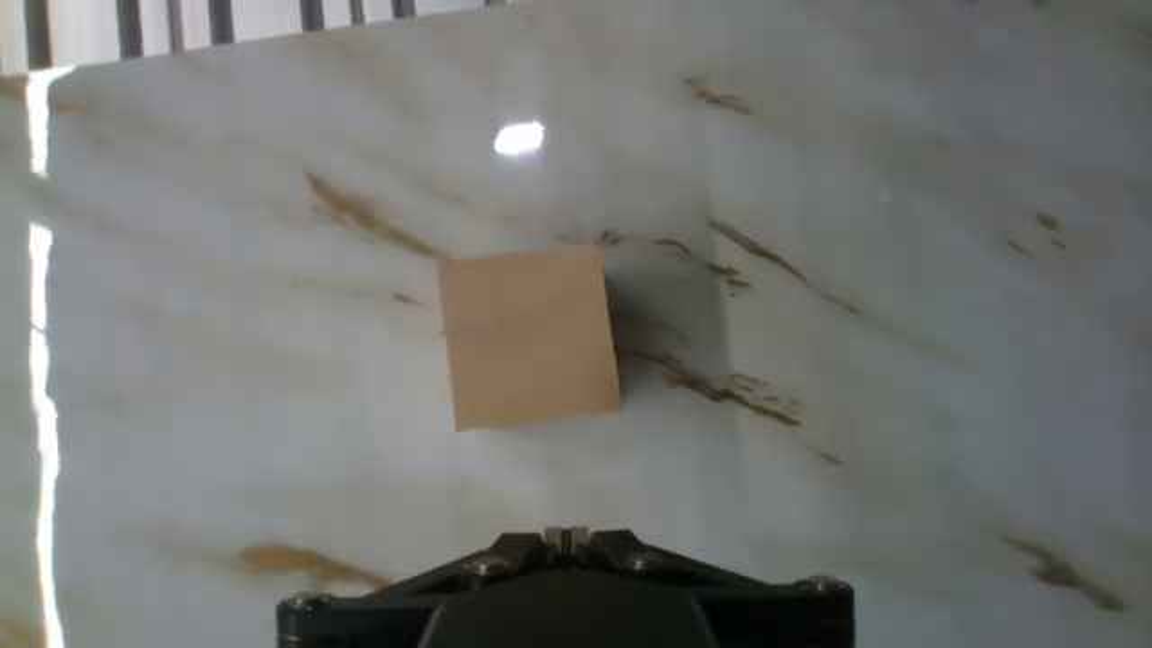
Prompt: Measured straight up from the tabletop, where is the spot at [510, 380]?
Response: approx. 5.8 centimetres

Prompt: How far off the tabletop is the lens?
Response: approx. 33.3 centimetres

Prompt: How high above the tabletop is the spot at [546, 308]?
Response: approx. 5.8 centimetres

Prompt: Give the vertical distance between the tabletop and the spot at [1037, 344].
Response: approx. 0.0 centimetres

